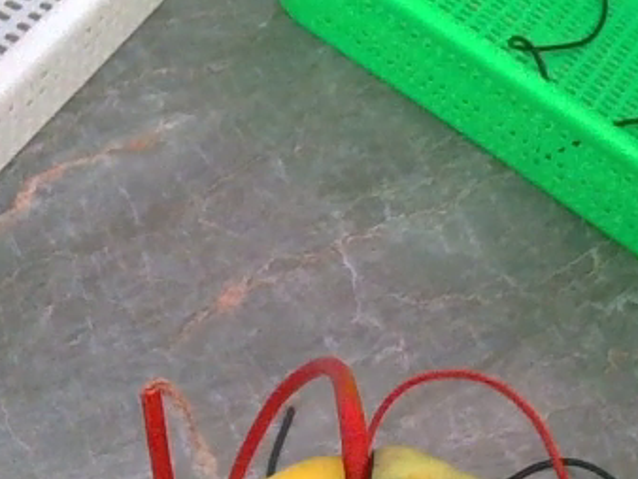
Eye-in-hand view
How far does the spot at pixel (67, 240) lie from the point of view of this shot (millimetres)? 363 millimetres.
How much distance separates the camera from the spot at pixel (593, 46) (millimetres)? 461 millimetres.
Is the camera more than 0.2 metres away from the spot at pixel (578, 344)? Yep.
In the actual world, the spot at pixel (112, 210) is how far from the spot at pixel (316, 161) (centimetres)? 10.8 centimetres.
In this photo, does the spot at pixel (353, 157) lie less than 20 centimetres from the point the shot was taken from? Nope.
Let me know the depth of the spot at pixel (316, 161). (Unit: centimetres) 40.1 centimetres.
